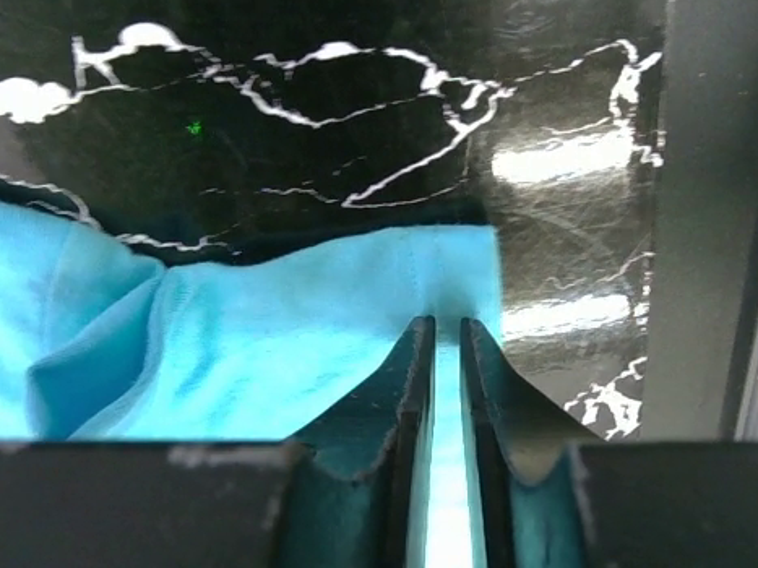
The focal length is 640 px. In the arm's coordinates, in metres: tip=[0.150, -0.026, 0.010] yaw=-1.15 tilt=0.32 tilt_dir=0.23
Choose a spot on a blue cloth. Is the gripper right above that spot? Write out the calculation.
Blue cloth: at (67, 335)
Where the gripper would land: (446, 330)
Error right in the picture ≈ -0.082 m
Error up in the picture ≈ 0.010 m
Picture right, in the arm's axes = (cos(yaw), sin(yaw)) = (cos(-1.15), sin(-1.15)) = (0.408, -0.913)
Picture up, in the arm's axes = (-sin(yaw), cos(yaw)) = (0.913, 0.408)
Move = error right × picture right + error up × picture up = -0.082 × (0.408, -0.913) + 0.010 × (0.913, 0.408) = (-0.024, 0.079) m
Goal = tip + move = (0.150, -0.026) + (-0.024, 0.079) = (0.126, 0.053) m
Length of the move = √((-0.024)² + 0.079²) = 0.083 m
Lined up (within 0.02 m)? 0.083 ≥ 0.02, so no
